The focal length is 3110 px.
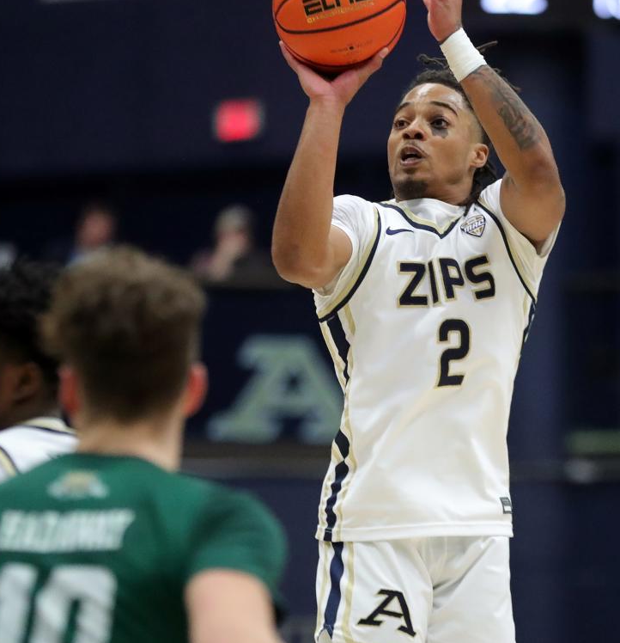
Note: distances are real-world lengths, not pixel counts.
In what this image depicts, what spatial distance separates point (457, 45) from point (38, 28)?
20358 mm

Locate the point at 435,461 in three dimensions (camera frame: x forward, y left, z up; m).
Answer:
(8.72, -0.35, -0.39)

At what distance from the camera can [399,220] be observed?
909 centimetres

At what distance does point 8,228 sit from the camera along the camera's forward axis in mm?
29542

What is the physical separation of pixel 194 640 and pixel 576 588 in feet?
54.2

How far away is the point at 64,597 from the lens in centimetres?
492

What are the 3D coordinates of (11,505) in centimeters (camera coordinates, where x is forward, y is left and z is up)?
(515, 49, -31)

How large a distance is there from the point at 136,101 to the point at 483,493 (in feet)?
66.1

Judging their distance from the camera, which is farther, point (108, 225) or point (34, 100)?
point (34, 100)

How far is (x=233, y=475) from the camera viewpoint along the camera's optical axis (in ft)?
66.5

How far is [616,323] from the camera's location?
2146 cm

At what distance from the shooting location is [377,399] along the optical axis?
8813 mm

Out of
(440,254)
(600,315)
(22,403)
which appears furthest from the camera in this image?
(600,315)

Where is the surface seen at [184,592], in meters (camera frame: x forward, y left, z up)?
(4.91, 0.20, -0.43)

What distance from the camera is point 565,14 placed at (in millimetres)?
17347

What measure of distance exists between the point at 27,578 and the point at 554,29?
53.0 ft

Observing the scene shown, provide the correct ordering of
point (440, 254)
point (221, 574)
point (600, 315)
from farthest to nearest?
1. point (600, 315)
2. point (440, 254)
3. point (221, 574)

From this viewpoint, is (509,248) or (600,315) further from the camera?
(600,315)

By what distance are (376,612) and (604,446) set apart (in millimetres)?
12961

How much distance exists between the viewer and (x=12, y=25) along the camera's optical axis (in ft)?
95.4

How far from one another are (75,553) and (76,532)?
48 mm

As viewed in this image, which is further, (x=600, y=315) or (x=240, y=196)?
(x=240, y=196)

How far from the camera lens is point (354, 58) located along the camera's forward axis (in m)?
8.91
